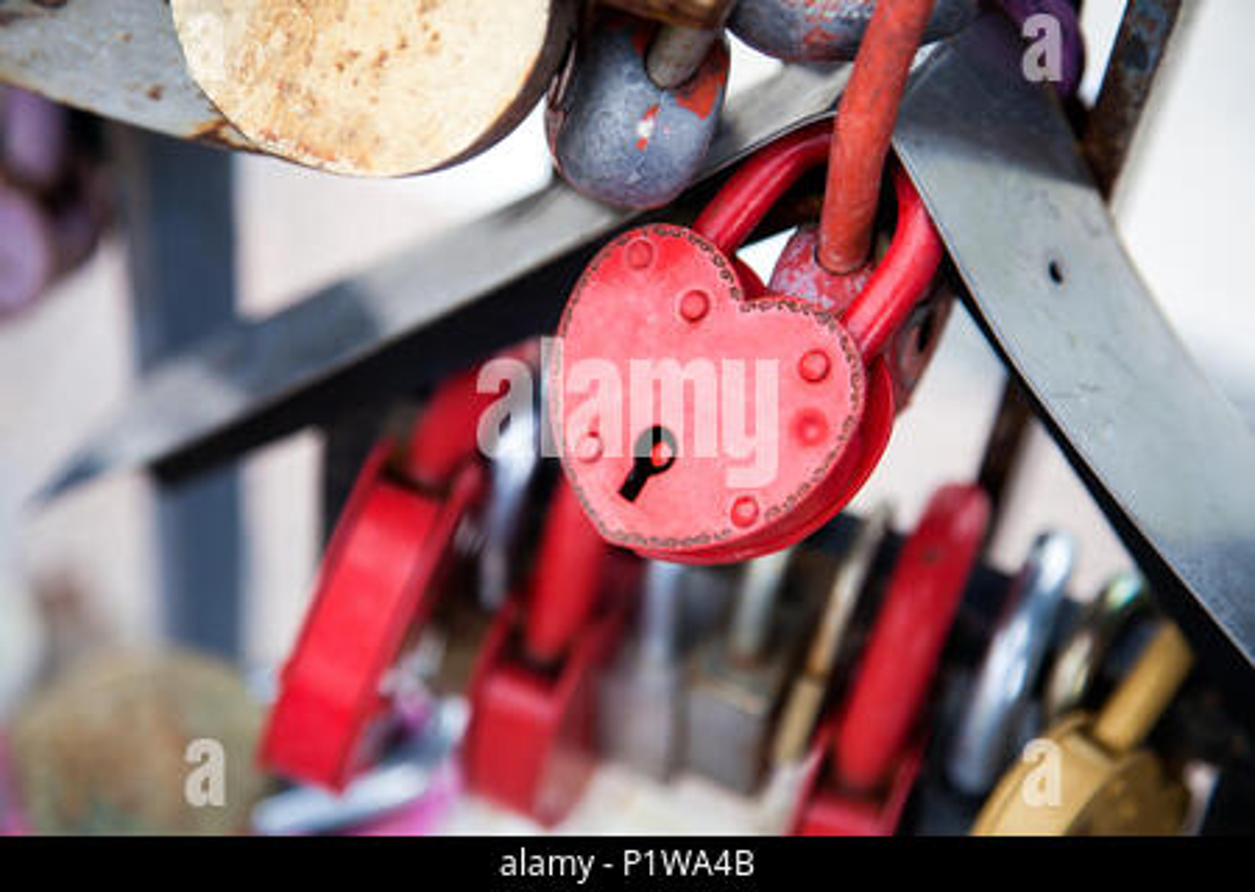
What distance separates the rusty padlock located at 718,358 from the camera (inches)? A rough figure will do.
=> 11
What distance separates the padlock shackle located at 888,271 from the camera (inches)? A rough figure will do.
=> 11
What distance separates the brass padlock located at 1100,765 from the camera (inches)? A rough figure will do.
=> 13
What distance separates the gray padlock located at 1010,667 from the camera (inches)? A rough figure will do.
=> 14
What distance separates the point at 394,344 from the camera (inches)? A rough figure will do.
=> 14
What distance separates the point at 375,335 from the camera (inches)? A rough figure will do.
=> 14
